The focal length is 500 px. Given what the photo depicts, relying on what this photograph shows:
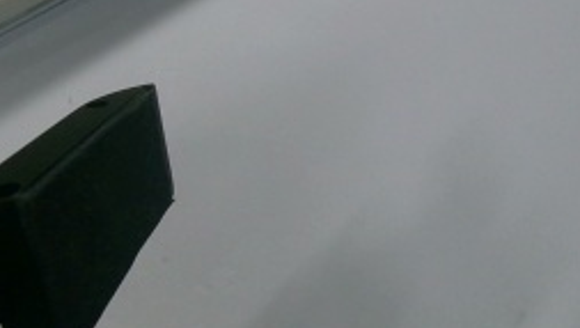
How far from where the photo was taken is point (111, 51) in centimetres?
20.6

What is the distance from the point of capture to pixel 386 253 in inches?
5.85

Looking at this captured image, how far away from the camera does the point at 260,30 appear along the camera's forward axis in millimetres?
204

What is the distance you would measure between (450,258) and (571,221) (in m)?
0.041

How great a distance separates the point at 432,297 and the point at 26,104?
0.159 meters

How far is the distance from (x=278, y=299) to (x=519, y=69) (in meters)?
0.120

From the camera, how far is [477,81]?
6.99 inches

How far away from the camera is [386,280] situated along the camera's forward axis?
14.4 cm

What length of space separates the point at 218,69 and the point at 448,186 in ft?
0.318

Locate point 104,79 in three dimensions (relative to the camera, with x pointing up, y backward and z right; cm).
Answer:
(3.3, -19.9, -7.0)

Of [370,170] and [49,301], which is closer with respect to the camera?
[49,301]

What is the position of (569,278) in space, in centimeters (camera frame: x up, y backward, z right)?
(-3.3, -13.7, 8.1)

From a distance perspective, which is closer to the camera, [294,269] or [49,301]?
[49,301]

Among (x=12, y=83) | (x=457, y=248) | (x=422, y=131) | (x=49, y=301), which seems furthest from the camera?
(x=12, y=83)

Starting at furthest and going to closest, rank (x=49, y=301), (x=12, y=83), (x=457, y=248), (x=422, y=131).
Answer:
(x=12, y=83), (x=422, y=131), (x=457, y=248), (x=49, y=301)

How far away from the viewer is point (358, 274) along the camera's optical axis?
0.480ft

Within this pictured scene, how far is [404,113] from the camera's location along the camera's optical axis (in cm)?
17.4

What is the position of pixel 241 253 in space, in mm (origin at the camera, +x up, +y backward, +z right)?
(-26, -155, -14)

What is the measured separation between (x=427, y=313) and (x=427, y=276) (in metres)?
0.010

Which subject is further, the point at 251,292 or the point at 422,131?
the point at 422,131

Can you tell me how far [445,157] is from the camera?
0.163 m

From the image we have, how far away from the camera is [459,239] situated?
0.148 meters

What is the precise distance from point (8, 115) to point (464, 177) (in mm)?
164
